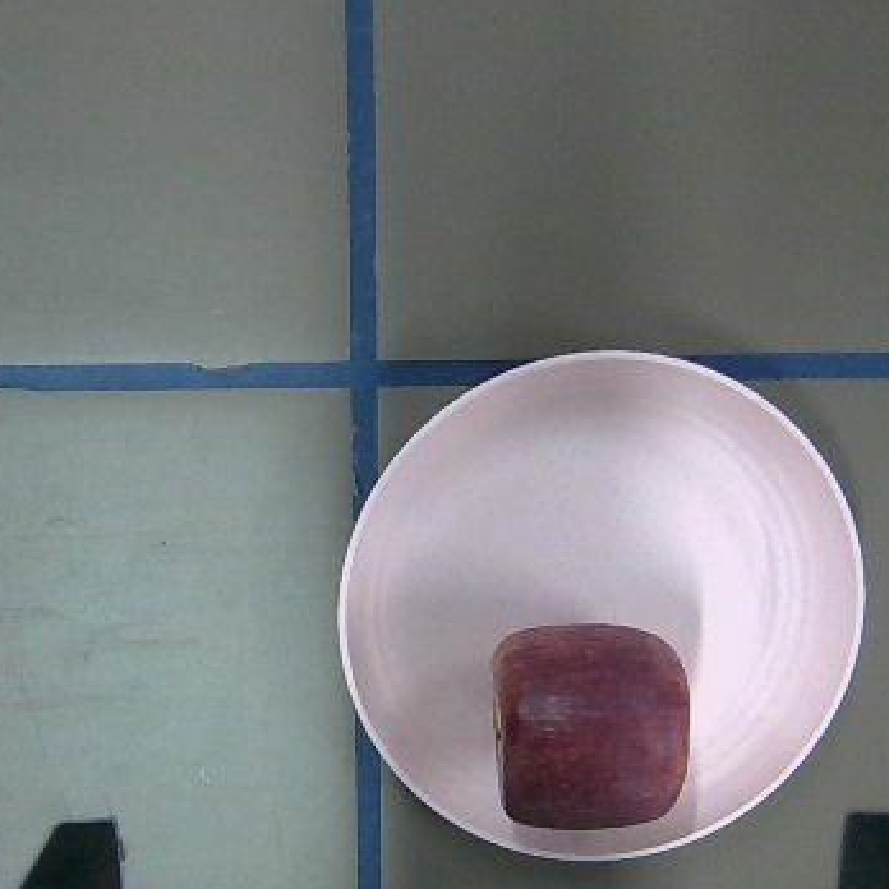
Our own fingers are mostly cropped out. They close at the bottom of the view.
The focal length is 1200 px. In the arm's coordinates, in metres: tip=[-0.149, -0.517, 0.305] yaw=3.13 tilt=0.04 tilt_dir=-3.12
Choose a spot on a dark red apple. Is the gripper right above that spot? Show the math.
Dark red apple: pixel (588, 696)
Going straight down, the gripper lands at: (405, 502)
Gap right in the image ~ 0.059 m
Gap up in the image ~ -0.058 m
Image right, in the arm's axes = (cos(yaw), sin(yaw)) = (cos(3.13), sin(3.13)) = (-1.000, 0.012)
Image up, in the arm's axes = (-sin(yaw), cos(yaw)) = (-0.012, -1.000)
Move = gap right * image right + gap up * image up = 0.059 * (-1.000, 0.012) + (-0.058) * (-0.012, -1.000) = (-0.058, 0.059) m
Goal = tip + move = (-0.149, -0.517) + (-0.058, 0.059) = (-0.207, -0.458) m
Distance to move = sqrt((-0.058)**2 + 0.059**2) = 0.083 m
Lined up (within 0.02 m)? 0.083 >= 0.02, so no
